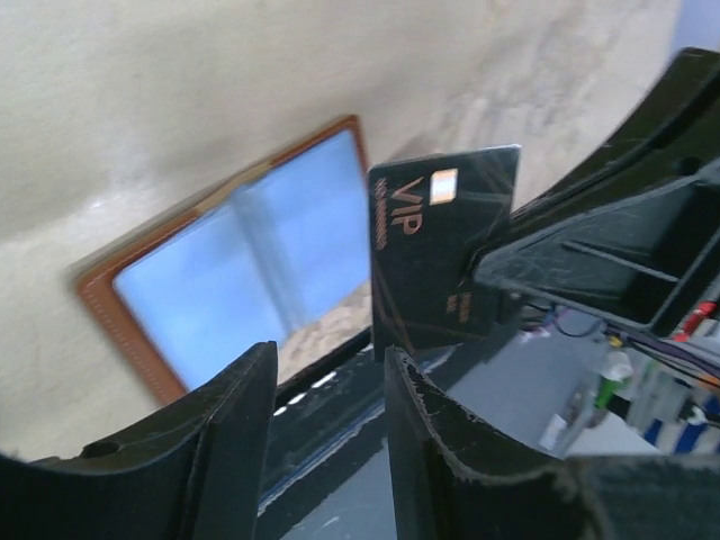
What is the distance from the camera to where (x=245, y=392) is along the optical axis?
0.334ft

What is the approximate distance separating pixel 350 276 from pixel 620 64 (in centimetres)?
39.6

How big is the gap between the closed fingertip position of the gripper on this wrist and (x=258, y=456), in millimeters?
40

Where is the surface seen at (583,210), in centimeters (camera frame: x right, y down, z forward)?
(7.8, -2.1, 17.0)

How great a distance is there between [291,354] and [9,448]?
0.145 metres

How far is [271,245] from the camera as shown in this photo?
9.51 inches

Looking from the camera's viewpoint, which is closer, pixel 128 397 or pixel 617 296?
pixel 617 296

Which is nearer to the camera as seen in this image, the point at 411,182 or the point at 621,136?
the point at 411,182

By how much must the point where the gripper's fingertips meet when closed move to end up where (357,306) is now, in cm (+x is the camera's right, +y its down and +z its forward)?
(0.7, -0.1, 17.6)

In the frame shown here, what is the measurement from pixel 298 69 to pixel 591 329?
660mm

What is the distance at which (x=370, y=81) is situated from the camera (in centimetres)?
26.1

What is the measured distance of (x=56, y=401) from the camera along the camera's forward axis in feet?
0.656

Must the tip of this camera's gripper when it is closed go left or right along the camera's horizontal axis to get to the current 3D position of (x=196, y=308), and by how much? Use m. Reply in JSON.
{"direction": "left", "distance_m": 0.066}

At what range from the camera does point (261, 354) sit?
0.126m

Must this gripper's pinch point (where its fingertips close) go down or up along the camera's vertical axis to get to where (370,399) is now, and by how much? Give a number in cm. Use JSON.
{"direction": "down", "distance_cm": 7.3}

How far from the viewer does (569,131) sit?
45.9cm

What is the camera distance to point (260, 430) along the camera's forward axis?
11.8cm

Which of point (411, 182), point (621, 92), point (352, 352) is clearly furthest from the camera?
point (621, 92)

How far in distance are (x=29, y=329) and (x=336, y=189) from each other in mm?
152

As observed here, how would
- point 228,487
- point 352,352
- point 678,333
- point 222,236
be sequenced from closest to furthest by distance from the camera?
point 228,487, point 678,333, point 222,236, point 352,352

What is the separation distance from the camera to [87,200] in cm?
18.1

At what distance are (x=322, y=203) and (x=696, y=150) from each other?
0.162m

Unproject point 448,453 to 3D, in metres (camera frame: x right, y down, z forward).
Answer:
(0.013, 0.026, 0.069)

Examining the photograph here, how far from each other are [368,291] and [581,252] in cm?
16.6

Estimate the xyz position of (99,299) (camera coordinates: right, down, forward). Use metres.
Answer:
(-0.105, 0.012, 0.192)

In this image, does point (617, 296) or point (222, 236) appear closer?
point (617, 296)

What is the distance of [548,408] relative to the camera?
72.9cm
